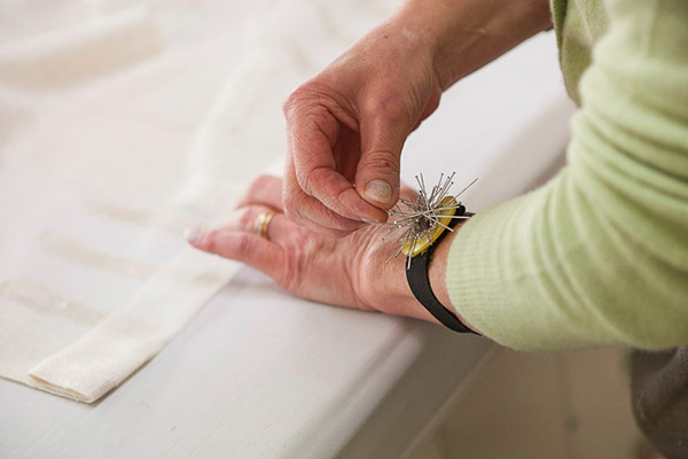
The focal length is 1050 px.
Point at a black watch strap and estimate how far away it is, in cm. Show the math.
Position in the image: (424, 287)
Edges: (440, 323), (456, 209)
Apparent size = √((456 - 440)² + (323 - 209)²) = 115 px
True size ≈ 7.0 cm
Distance = focal length × true size / apparent size = 1050 × 7.0 / 115 = 63.9 cm
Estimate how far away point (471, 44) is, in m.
0.765
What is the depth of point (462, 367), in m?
0.715
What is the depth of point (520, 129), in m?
0.812
